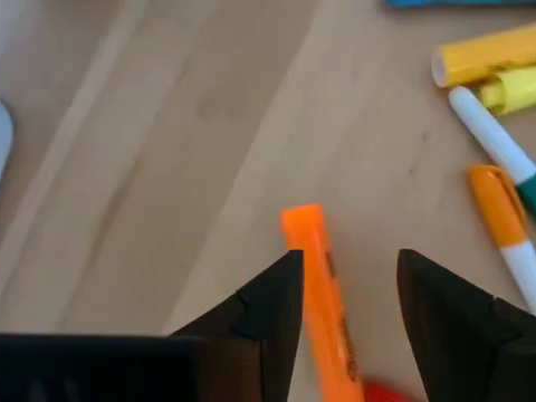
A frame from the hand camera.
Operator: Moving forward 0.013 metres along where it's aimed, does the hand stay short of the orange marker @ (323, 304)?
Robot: yes
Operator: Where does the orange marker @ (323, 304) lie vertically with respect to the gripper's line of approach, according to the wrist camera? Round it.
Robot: 0.03 metres down
